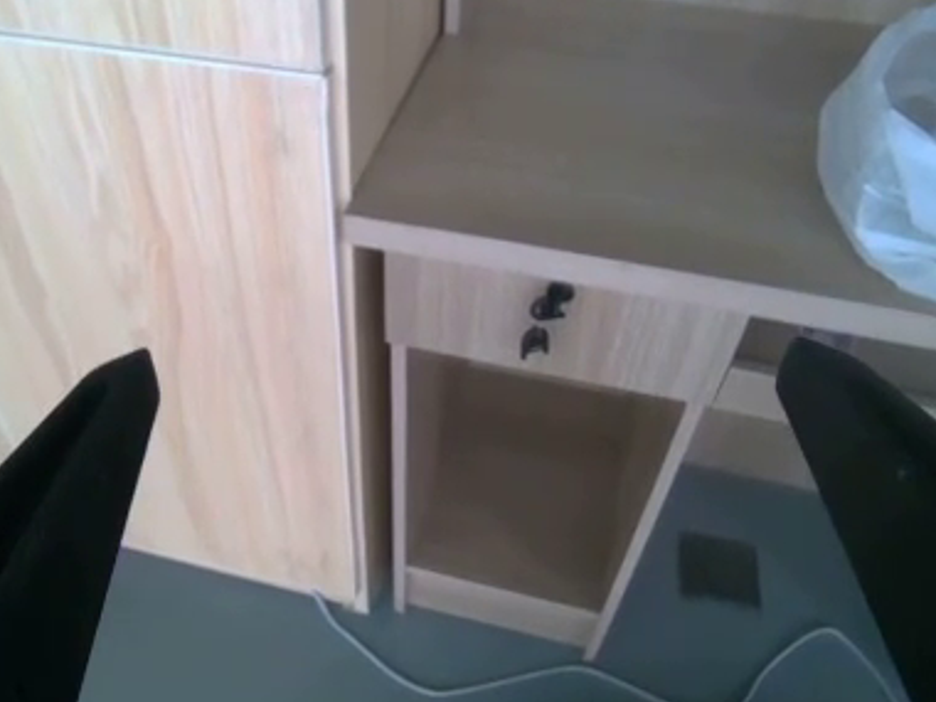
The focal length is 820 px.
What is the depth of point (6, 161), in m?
0.69
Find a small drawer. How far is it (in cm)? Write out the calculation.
Location: (631, 343)
Edge pixels: (387, 300), (729, 360)
Span in the image = sqrt((729 - 387)**2 + (360 - 300)**2) = 347 px
Actual span ~ 29.0 cm
Distance from the camera = focal length * actual span / span in the image = 820 * 29.0 / 347 = 68.5 cm
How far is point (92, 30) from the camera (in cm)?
58.4
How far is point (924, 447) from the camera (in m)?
0.10
